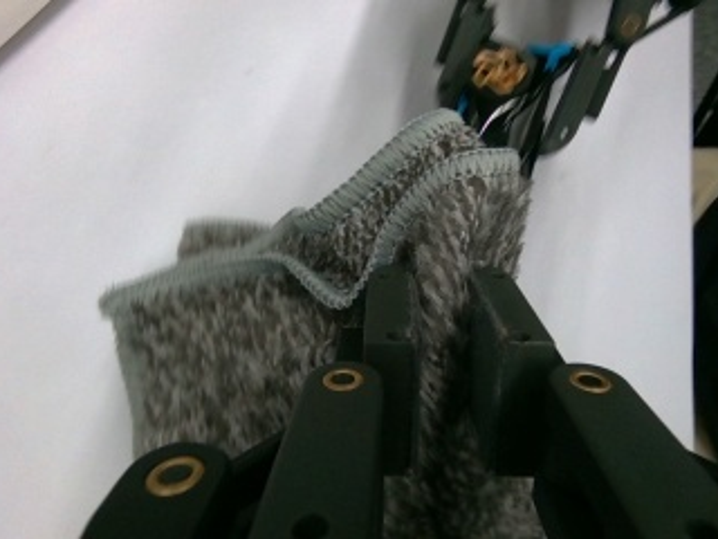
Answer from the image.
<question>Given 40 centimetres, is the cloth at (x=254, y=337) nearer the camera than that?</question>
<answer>Yes.</answer>
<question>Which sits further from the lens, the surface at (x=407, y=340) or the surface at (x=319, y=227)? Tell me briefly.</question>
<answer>The surface at (x=319, y=227), it's more distant.</answer>
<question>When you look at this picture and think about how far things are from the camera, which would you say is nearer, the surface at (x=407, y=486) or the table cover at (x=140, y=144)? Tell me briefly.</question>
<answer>The surface at (x=407, y=486) is nearer.</answer>
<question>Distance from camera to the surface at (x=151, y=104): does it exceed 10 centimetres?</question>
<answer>Yes.</answer>
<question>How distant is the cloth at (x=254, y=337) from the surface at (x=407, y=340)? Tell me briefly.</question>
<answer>8.3 centimetres or so.</answer>
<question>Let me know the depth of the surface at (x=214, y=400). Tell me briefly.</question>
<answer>That's 14.6 centimetres.</answer>
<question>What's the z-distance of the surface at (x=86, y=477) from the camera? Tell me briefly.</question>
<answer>17.3 centimetres.</answer>
